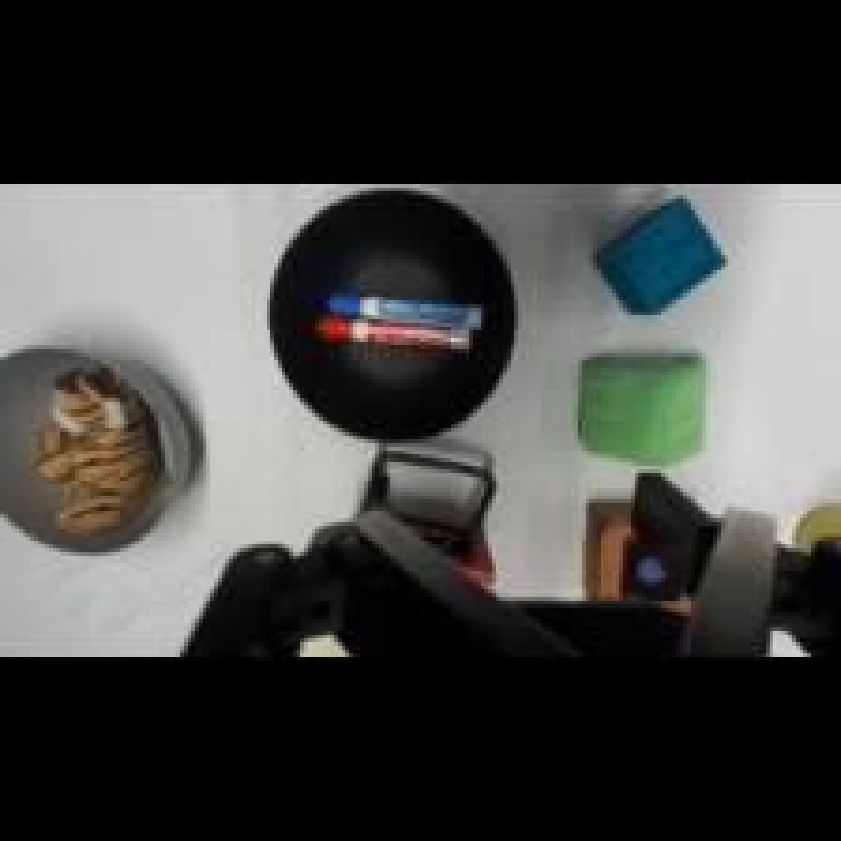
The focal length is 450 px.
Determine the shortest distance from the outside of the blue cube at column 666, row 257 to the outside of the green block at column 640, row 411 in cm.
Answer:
3 centimeters
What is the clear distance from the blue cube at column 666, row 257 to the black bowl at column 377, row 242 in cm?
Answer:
7 centimeters
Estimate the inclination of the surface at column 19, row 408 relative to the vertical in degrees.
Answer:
29 deg
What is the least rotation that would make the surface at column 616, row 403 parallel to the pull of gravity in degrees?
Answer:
52 deg
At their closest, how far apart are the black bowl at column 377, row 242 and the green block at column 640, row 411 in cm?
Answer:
7 centimeters
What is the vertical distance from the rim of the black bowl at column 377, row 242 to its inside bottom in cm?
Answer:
6 centimeters
